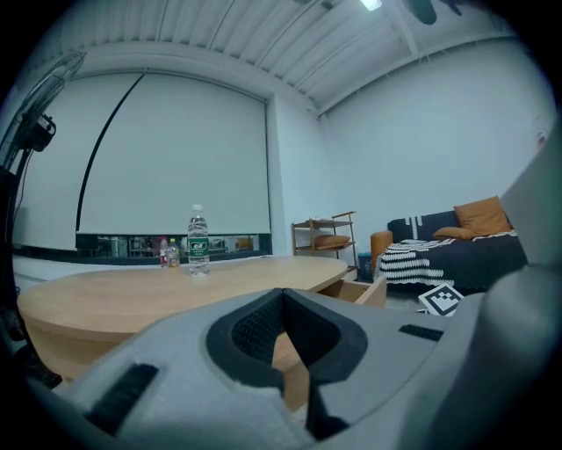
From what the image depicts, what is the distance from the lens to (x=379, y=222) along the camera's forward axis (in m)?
1.48

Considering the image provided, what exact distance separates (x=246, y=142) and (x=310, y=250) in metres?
1.36

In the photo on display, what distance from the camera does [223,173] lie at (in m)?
1.16

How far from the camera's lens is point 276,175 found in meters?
1.38

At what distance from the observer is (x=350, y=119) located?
169.7 centimetres

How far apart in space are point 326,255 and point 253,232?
2.899 ft

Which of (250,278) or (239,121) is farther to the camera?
(239,121)

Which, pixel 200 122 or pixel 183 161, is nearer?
pixel 183 161

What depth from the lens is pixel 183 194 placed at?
931 millimetres

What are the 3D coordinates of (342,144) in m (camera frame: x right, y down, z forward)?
(0.963, -1.301, 1.852)

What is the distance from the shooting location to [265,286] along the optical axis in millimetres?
287

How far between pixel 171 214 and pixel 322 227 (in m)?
1.48

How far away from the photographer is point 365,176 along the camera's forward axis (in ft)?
5.29

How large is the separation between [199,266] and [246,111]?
192.4 cm

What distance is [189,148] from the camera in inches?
38.28

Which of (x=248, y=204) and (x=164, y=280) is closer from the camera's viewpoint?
(x=164, y=280)

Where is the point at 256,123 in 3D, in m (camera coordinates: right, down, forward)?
(-0.332, -1.321, 1.467)

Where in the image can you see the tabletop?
(132, 295)
